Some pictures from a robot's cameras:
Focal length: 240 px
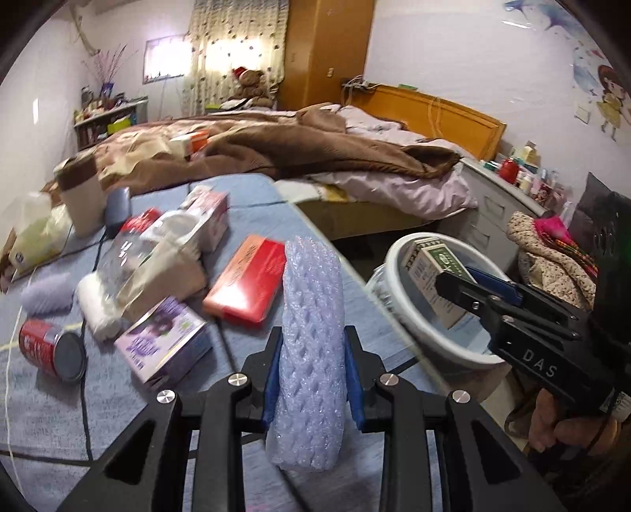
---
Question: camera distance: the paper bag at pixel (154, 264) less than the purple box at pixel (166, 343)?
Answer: no

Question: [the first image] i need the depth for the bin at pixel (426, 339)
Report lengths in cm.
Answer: 22.5 centimeters

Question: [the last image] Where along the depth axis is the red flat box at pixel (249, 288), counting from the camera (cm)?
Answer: 22.7 centimeters

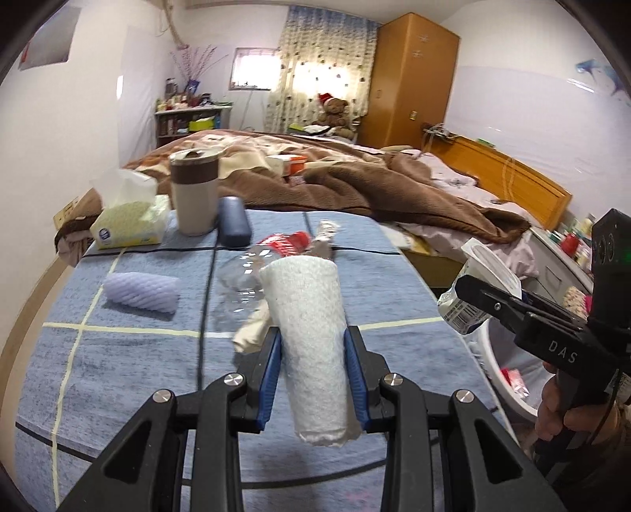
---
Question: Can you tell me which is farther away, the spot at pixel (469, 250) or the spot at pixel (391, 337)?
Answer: the spot at pixel (391, 337)

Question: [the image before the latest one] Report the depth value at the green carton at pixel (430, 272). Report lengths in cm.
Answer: 16.7 centimeters

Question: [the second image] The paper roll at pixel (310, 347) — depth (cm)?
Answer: 10.6 centimeters

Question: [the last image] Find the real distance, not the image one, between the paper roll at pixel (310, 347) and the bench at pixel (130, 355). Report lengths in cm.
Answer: 20.9 centimeters

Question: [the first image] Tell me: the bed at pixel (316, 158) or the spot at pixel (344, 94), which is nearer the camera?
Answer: the bed at pixel (316, 158)

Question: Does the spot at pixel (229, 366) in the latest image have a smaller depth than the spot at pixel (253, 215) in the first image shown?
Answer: yes

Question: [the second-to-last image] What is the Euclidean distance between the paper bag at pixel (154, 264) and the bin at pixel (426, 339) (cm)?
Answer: 26.9 centimeters

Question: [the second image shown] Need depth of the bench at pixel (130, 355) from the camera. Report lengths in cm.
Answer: 18.8 centimeters

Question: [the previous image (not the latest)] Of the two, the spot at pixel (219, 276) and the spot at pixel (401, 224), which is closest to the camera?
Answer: the spot at pixel (219, 276)

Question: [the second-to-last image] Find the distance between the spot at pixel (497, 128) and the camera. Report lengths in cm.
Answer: 79.4 centimeters

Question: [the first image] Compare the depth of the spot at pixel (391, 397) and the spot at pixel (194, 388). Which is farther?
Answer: the spot at pixel (194, 388)

